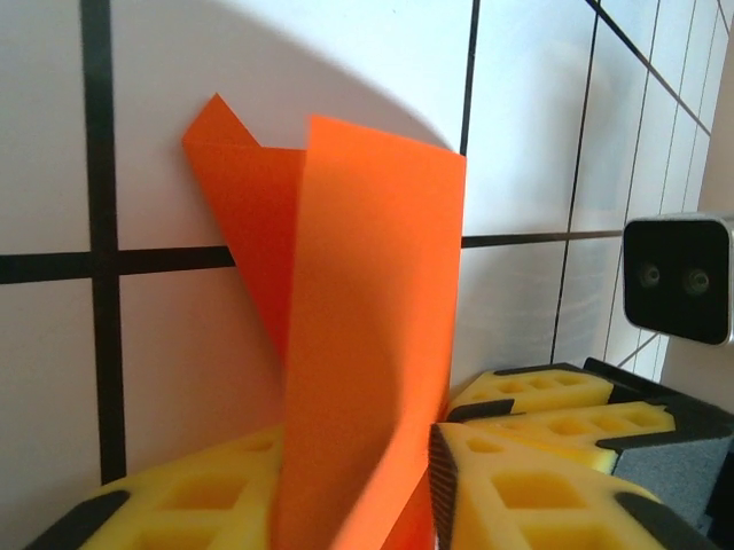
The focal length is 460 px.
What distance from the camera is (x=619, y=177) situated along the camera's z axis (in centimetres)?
26.2

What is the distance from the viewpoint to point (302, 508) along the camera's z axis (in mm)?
70

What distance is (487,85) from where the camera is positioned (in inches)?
5.57

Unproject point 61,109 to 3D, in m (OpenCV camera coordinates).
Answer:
(-0.042, -0.023, 0.062)

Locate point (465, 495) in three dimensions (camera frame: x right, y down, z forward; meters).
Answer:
(0.014, 0.031, 0.064)

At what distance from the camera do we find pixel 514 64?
151mm

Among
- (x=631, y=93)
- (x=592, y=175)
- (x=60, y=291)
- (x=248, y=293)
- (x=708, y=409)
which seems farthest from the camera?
(x=631, y=93)

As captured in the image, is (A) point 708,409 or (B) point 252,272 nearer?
(B) point 252,272

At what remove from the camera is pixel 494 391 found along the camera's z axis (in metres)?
0.151

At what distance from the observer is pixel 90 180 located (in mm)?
66

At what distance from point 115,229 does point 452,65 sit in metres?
0.099

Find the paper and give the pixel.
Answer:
(367, 288)

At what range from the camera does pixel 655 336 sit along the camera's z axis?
43.1 centimetres

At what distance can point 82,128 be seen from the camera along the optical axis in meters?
0.064

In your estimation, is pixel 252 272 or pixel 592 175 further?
pixel 592 175

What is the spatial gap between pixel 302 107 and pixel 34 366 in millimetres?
65

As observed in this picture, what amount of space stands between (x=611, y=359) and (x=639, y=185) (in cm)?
12.1

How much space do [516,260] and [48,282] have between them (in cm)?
15.4
